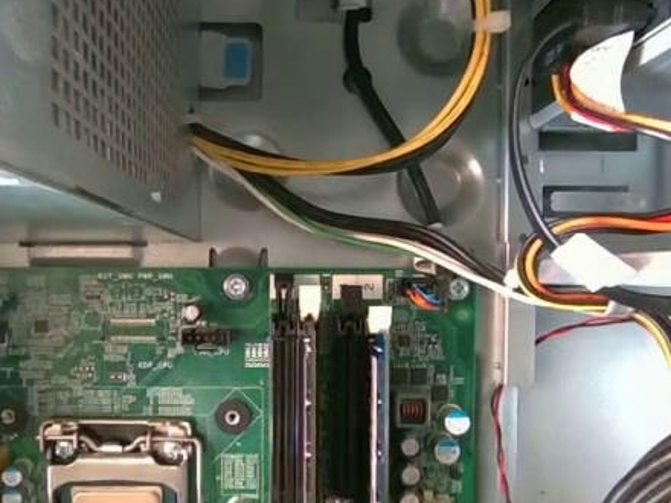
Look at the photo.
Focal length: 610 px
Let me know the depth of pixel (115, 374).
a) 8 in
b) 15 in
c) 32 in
a
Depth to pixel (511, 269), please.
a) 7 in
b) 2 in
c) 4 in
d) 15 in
a
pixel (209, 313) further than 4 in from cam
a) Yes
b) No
a
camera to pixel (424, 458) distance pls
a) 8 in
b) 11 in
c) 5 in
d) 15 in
a
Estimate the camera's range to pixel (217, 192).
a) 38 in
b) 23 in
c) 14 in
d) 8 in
d
